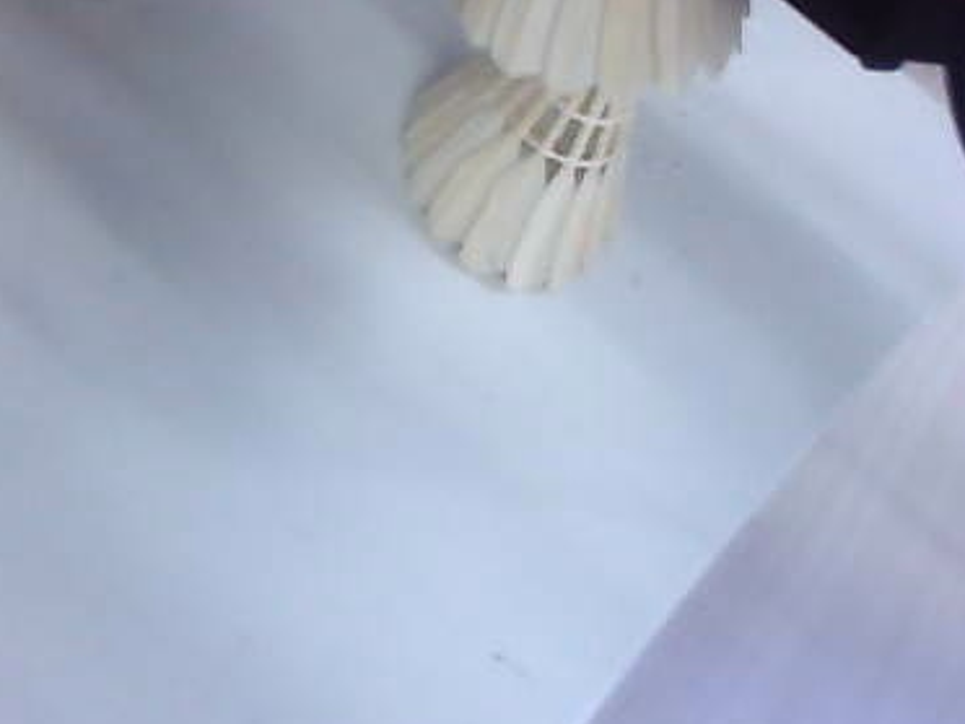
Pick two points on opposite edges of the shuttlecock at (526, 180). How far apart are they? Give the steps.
Physical size ≈ 5.8 cm
Opposite edges: (404, 143), (615, 207)
Size in pixels = √((615 - 404)² + (207 - 143)²) = 220 px
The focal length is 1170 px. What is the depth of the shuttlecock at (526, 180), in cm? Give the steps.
Depth = focal length · physical size / size in pixels = 1170 · 5.8 / 220 = 30.8 cm
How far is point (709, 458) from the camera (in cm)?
30.4
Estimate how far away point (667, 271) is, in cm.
32.8
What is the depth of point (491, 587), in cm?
26.6
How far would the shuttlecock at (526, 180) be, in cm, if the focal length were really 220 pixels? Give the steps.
Depth = focal length · physical size / size in pixels = 220 · 5.8 / 220 = 5.8 cm
